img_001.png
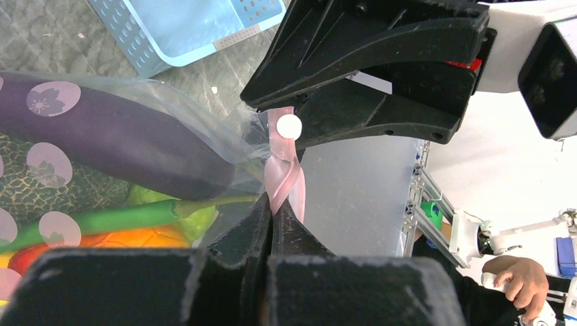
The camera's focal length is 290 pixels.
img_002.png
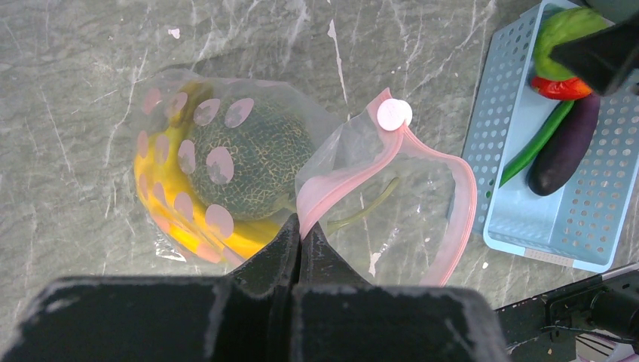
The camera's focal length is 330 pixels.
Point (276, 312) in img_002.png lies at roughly 47 millimeters from the camera.
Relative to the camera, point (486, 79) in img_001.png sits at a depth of 163 millimeters.
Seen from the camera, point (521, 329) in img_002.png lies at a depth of 494 millimeters.
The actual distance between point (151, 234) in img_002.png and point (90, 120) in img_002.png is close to 136 millimeters.
